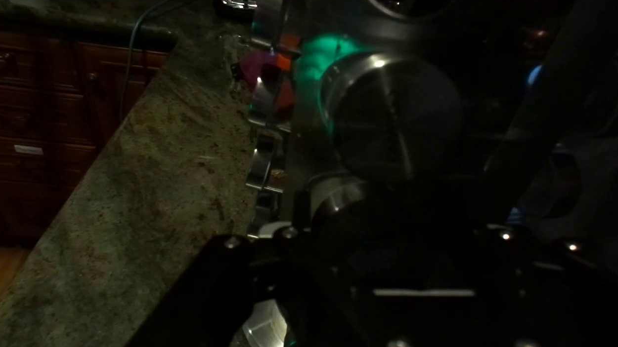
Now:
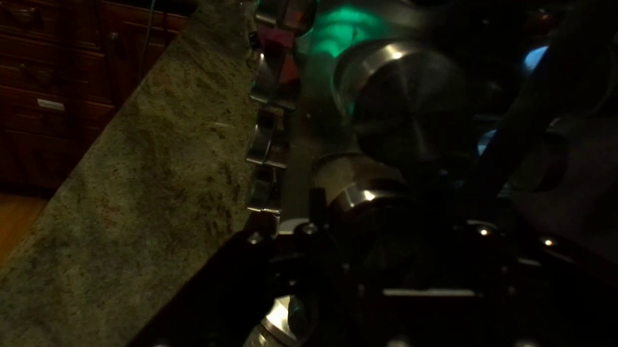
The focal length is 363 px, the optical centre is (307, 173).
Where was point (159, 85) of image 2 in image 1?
[143, 123]
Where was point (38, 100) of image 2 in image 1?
[15, 146]
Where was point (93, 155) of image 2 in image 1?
[76, 201]
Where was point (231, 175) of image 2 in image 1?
[223, 211]
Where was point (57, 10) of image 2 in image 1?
[33, 55]
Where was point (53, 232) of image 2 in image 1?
[34, 289]
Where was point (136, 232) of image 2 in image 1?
[125, 281]
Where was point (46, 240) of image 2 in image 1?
[27, 299]
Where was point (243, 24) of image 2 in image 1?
[224, 57]
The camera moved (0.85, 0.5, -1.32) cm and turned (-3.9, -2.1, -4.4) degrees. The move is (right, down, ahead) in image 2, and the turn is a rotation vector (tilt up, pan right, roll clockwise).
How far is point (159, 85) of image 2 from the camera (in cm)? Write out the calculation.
In image 1: (143, 123)
Lens distortion: small
Corrected for the turn = (143, 123) rotated by (3.9, 2.1, 4.4) degrees = (162, 87)
Disparity in x = 162 - 159 = 3 px, too small to triangulate
Depth by eye ≈ 52.9 cm
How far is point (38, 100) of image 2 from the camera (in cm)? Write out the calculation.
In image 1: (15, 146)
Lens distortion: small
Corrected for the turn = (15, 146) rotated by (3.9, 2.1, 4.4) degrees = (37, 101)
Disparity in x = 37 - 38 = -1 px, too small to triangulate
Depth by eye ≈ 105.5 cm
